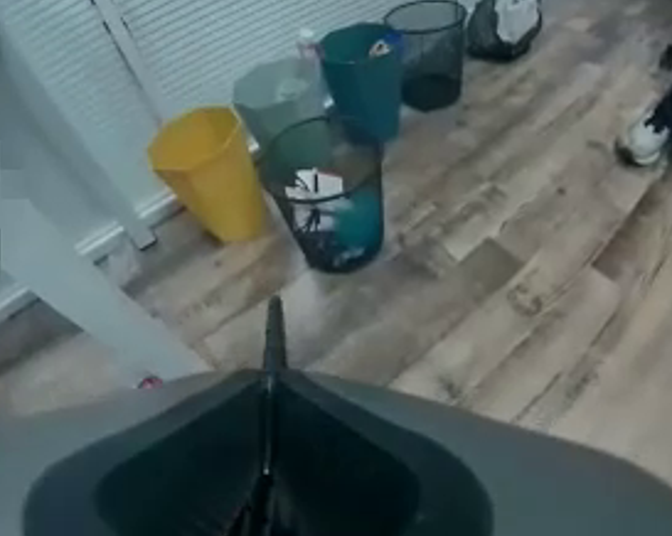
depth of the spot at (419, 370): 26.9 in
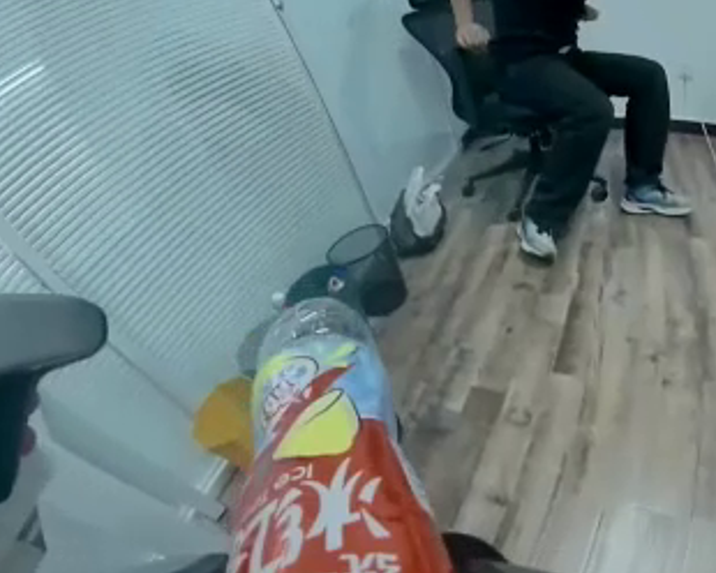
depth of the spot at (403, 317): 49.5 in
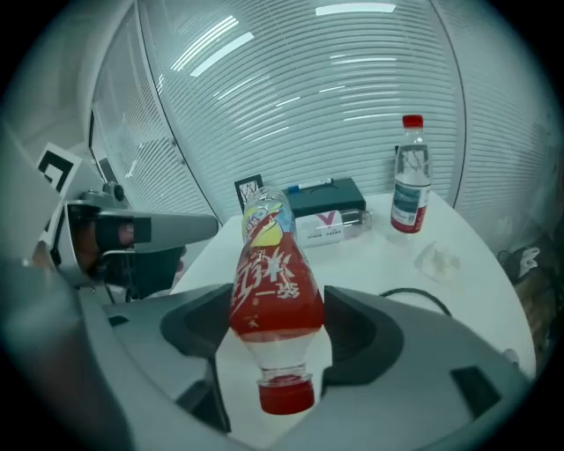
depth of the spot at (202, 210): 25.3 in
